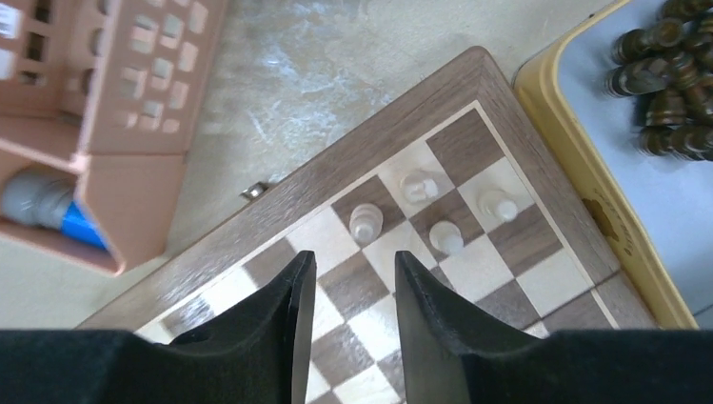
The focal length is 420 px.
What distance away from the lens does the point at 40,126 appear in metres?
0.21

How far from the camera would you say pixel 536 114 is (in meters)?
0.22

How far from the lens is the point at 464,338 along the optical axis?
2.77 inches

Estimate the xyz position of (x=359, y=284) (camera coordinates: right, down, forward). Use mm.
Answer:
(2, 46, 229)

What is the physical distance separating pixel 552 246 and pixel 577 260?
0.62 inches

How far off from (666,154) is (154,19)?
277mm

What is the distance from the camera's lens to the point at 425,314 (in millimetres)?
85

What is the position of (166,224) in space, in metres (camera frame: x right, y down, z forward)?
(-0.115, 0.014, 0.250)

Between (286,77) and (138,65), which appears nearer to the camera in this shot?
(138,65)

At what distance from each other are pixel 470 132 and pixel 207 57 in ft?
0.50

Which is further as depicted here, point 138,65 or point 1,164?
point 1,164

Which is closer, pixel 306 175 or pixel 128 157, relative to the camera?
pixel 128 157

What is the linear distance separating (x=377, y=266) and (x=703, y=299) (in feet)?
0.65

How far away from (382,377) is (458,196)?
0.11 meters

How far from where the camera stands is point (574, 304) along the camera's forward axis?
224mm

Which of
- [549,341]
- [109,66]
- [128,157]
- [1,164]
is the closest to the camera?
[549,341]

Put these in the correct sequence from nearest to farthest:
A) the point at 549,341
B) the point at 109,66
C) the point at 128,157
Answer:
the point at 549,341
the point at 109,66
the point at 128,157

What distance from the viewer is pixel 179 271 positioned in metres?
0.23

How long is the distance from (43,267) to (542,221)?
307mm

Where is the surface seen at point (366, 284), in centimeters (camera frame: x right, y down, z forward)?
(0.6, 4.6, 22.9)

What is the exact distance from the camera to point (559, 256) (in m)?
0.22

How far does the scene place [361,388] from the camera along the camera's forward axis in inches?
9.29

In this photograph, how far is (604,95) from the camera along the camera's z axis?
9.23 inches
